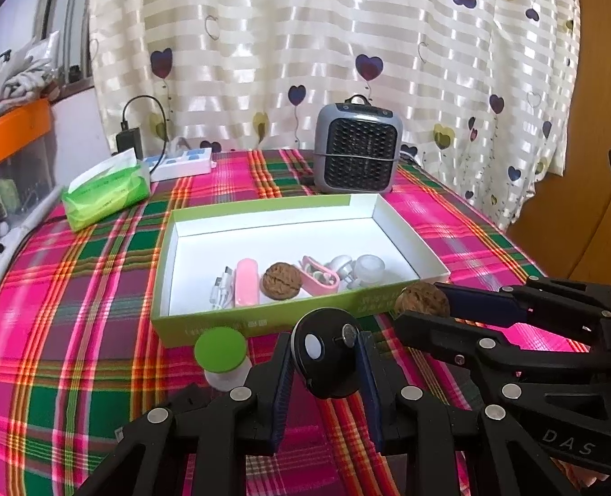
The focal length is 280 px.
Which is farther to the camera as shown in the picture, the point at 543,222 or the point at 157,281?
the point at 543,222

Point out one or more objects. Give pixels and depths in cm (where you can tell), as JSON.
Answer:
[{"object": "green tissue pack", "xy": [106, 191], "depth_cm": 31.1}, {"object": "green-topped white cap", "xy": [222, 358], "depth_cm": 14.9}, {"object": "clear lid", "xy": [371, 266]}, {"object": "pink case", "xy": [248, 281], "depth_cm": 20.9}, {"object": "grey heater", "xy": [357, 153], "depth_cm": 35.1}, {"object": "black round gadget", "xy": [325, 354], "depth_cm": 10.6}]

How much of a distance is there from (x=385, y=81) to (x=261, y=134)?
301mm

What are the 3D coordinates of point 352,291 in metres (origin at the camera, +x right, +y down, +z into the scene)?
(0.033, 0.031, 0.193)

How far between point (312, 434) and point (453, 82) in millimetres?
772

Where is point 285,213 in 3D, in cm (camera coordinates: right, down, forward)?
(-2.2, -3.8, 30.7)

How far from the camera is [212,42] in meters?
0.385

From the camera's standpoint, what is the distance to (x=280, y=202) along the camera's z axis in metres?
0.297

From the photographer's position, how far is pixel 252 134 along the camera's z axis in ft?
1.768

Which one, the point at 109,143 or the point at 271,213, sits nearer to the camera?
the point at 271,213

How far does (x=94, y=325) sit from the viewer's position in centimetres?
18.4

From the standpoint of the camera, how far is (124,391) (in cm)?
14.6

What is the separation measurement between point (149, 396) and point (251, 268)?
12.7 centimetres

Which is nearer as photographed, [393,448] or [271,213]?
[393,448]

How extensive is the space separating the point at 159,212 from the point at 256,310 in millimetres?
242

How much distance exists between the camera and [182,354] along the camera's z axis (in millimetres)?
177

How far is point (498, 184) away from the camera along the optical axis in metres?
0.743

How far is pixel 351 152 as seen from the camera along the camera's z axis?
350mm
